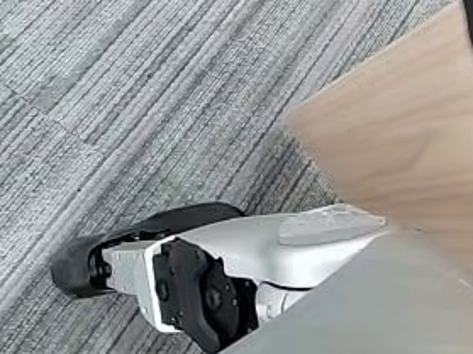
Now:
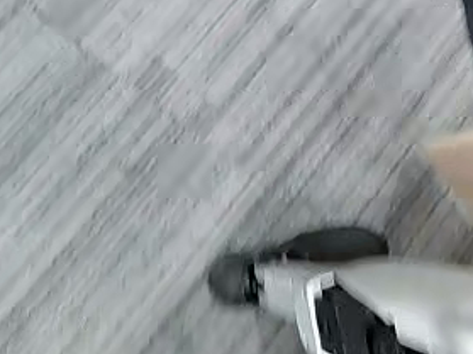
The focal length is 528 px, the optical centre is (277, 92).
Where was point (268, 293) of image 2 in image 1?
[114, 270]
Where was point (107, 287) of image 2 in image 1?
out of view
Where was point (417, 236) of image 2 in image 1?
[280, 210]
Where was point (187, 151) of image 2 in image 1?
[29, 128]
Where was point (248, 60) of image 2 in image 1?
[102, 31]
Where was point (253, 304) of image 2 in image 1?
[100, 289]
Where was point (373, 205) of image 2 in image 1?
[236, 180]
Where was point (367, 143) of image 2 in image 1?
[230, 117]
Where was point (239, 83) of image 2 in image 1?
[92, 56]
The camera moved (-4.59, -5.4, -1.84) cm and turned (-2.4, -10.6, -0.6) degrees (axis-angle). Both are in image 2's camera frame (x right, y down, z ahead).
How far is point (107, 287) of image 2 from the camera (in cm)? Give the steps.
Same point in image 1: out of view, so can't triangulate
Depth by eye ≈ 55.7 cm
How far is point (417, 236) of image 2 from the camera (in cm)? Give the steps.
Same point in image 1: (280, 210)
Lens distortion: small
Corrected for the turn = (280, 210) rotated by (2.4, 10.6, 0.6) degrees = (377, 189)
Shift in y = 189 - 236 = -47 px
Pixels from centre = 189 - 92 = 97 px
Depth = (focal length × move down - pixels from centre × move ahead) / shift = (528 × (-5.4) - 97 × (-1.84)) / (-47) = (-2851.2 - (-178.48)) / (-47) = -2672.72 / (-47) = 56.9 cm
